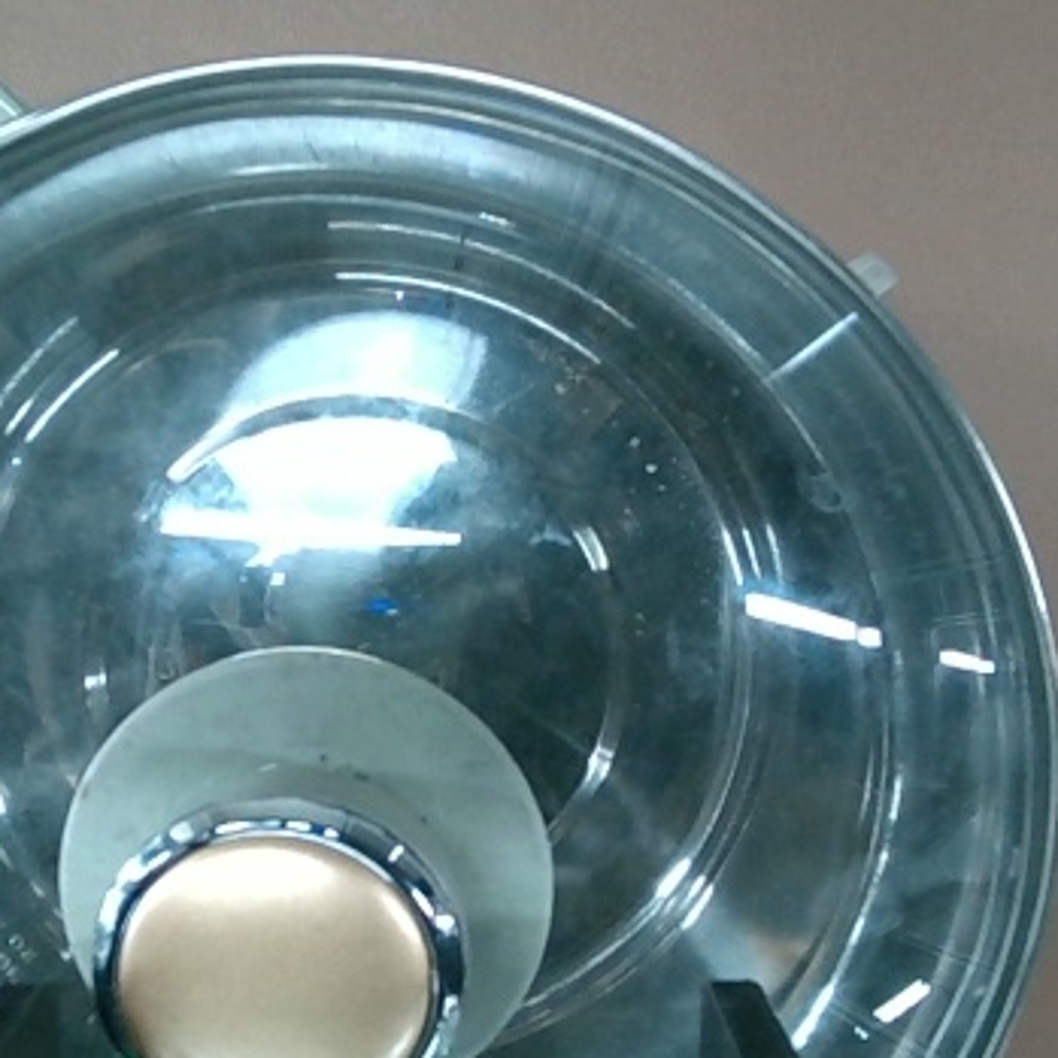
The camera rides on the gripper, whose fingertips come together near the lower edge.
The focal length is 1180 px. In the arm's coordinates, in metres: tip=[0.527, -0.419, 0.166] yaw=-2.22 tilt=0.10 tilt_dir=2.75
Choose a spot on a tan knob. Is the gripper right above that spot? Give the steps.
Tan knob: at (274, 965)
Spot straight below the gripper: (381, 1015)
Error right in the picture ≈ -0.012 m
Error up in the picture ≈ 0.019 m
Picture right, in the arm's axes = (cos(yaw), sin(yaw)) = (cos(-2.22), sin(-2.22)) = (-0.605, -0.797)
Picture up, in the arm's axes = (-sin(yaw), cos(yaw)) = (0.797, -0.605)
Move = error right · picture right + error up · picture up = -0.012 · (-0.605, -0.797) + 0.019 · (0.797, -0.605) = (0.022, -0.002) m
Goal = tip + move = (0.527, -0.419) + (0.022, -0.002) = (0.549, -0.421) m
Distance to move = √(0.022² + (-0.002)²) = 0.022 m
Lined up (within 0.02 m)? 0.022 ≥ 0.02, so no
